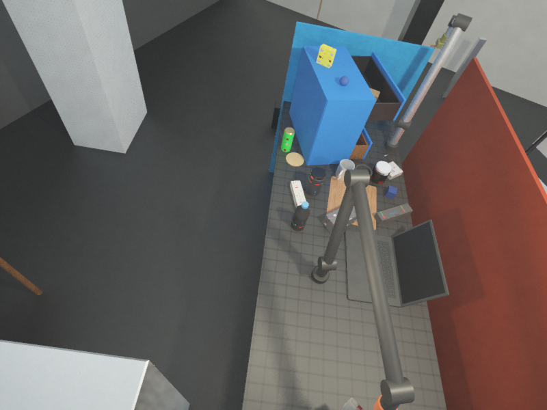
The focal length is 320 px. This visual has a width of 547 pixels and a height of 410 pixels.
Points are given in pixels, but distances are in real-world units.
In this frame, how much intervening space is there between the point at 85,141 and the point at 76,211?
0.589 m

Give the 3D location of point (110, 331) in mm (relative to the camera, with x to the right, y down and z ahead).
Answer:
(-873, 676, 1724)

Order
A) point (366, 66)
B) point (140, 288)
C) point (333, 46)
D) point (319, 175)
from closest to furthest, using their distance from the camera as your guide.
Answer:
point (319, 175), point (333, 46), point (366, 66), point (140, 288)

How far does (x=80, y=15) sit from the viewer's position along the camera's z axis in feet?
5.418

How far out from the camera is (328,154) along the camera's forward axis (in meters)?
1.664

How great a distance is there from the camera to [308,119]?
162.3 cm

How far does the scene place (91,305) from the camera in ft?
5.861

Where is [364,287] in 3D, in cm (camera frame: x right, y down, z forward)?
(37.6, 33.9, 132.5)

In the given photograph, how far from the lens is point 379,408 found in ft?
2.668

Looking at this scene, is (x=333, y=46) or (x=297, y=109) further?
(x=297, y=109)

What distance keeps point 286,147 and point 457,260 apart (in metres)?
1.009

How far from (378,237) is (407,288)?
262 mm

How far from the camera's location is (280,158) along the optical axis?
1.703m

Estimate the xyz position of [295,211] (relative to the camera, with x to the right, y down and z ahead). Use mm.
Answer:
(95, 28, 1372)

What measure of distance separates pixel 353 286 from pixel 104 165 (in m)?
1.975

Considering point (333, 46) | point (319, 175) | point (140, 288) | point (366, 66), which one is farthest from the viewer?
point (140, 288)

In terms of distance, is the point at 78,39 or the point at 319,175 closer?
the point at 319,175

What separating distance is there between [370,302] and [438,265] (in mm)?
298

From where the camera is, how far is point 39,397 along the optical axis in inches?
23.95

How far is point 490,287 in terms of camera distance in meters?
1.311

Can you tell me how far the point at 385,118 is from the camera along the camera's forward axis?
5.091ft

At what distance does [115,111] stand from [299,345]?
1924mm
